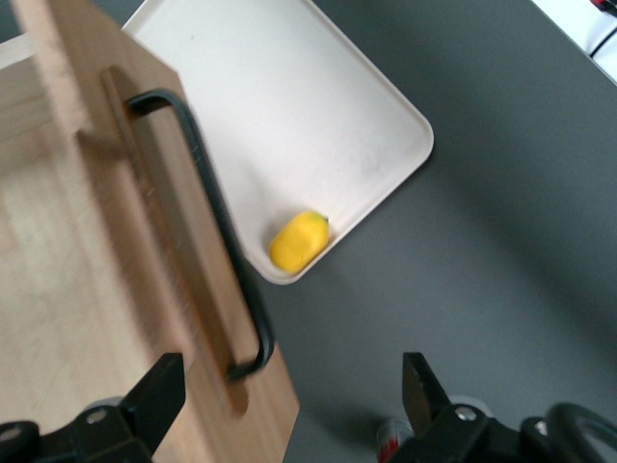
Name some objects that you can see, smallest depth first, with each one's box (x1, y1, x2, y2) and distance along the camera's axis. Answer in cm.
1. wooden drawer: [0, 0, 298, 462]; 15.5 cm
2. white tray: [533, 0, 617, 82]; 40.7 cm
3. yellow toy lemon: [269, 211, 330, 273]; 42.1 cm
4. white tray: [124, 0, 433, 284]; 45.4 cm

